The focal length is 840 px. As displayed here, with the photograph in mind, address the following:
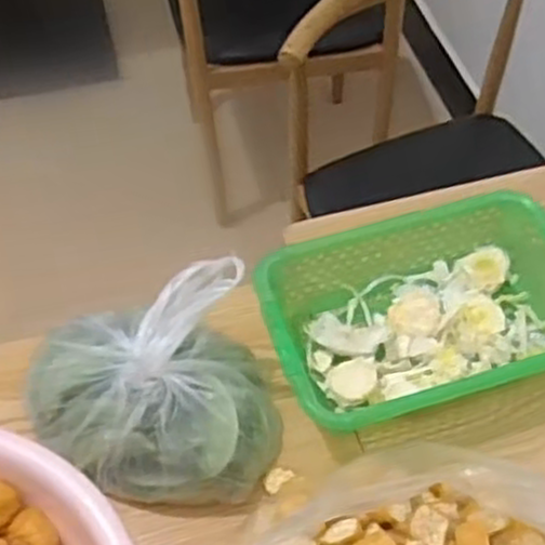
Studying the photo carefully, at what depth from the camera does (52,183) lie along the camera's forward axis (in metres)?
2.076

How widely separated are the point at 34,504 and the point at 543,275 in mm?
482

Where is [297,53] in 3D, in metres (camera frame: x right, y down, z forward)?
(0.034, -0.276, 1.105)

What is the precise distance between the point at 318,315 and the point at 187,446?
18.4 centimetres

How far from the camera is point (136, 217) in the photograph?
7.094 ft

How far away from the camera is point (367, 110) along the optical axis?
197.3 cm

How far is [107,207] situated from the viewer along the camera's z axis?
7.003 ft

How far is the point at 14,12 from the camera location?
2.051 meters

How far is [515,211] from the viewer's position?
2.515 ft

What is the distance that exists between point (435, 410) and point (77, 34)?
169.2 cm

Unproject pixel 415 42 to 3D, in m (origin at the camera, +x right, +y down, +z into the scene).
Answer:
(0.326, -0.515, 1.948)

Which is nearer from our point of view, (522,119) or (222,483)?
(222,483)

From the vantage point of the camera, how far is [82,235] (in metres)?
2.098

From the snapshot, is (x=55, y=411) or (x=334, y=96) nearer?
(x=55, y=411)

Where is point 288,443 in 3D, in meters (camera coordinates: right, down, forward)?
(0.013, 0.143, 0.693)

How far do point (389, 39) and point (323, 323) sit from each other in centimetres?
89.0

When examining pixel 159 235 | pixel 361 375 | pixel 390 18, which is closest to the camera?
pixel 361 375

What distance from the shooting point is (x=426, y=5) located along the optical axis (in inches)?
75.16

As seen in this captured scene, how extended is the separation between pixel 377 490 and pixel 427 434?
12.3cm

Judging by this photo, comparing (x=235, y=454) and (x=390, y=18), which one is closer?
(x=235, y=454)

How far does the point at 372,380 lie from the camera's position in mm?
701

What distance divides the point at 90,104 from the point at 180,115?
8.99 inches

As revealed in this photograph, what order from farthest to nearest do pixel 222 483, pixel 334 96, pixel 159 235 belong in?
pixel 159 235 > pixel 334 96 > pixel 222 483
